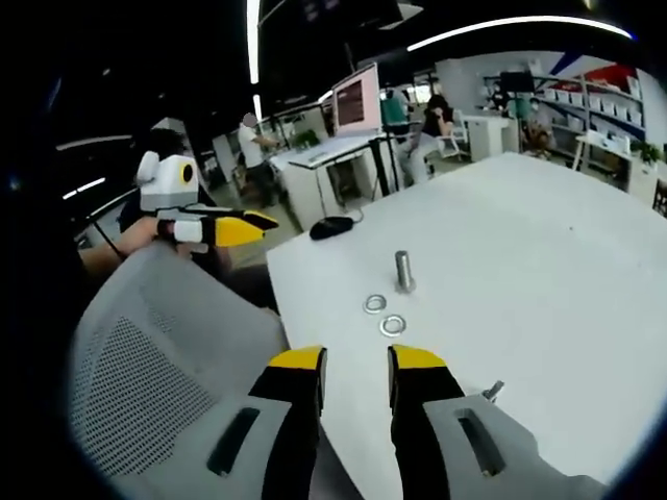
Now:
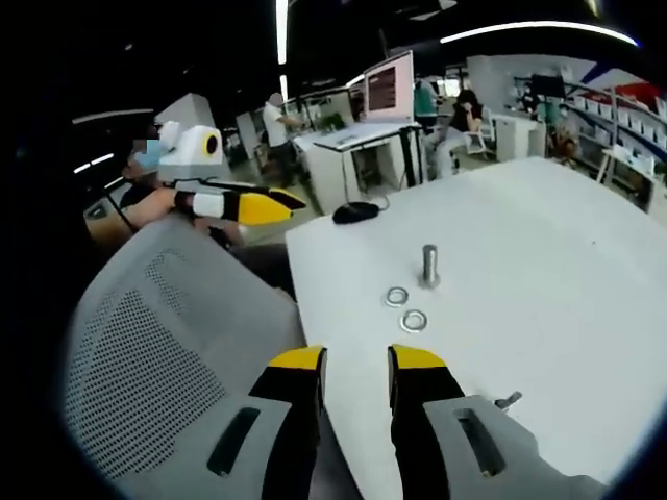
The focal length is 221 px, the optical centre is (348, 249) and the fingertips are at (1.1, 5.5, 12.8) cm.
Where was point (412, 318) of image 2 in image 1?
[391, 322]
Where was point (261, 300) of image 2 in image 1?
[245, 318]
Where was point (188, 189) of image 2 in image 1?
[168, 217]
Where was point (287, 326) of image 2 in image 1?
[272, 340]
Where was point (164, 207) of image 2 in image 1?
[148, 235]
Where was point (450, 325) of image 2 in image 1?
[429, 327]
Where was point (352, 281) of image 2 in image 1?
[332, 293]
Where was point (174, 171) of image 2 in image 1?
[156, 200]
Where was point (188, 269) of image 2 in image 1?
[174, 292]
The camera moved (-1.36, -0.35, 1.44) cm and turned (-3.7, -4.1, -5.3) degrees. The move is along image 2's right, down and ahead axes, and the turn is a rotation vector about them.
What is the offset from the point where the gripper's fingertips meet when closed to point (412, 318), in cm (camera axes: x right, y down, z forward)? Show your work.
Same point in image 1: (391, 322)
Lens distortion: too large to triangulate
Depth ≈ 27.6 cm
Right of the camera ≈ 8.6 cm
Down from the camera ≈ 9.2 cm
From the fingertips = (right, down, depth) − fingertips = (8.6, 9.2, 27.6) − (1.1, 5.5, 12.8) = (7.5, 3.7, 14.8) cm
Would closing now pinch that exact spot? no
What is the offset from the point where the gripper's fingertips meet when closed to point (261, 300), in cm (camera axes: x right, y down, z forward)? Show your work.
Same point in image 1: (245, 318)
Lens distortion: too large to triangulate
Depth ≈ 28.2 cm
Right of the camera ≈ -12.0 cm
Down from the camera ≈ 7.1 cm
From the fingertips = (right, down, depth) − fingertips = (-12.0, 7.1, 28.2) − (1.1, 5.5, 12.8) = (-13.1, 1.6, 15.4) cm
Would closing now pinch that exact spot? no
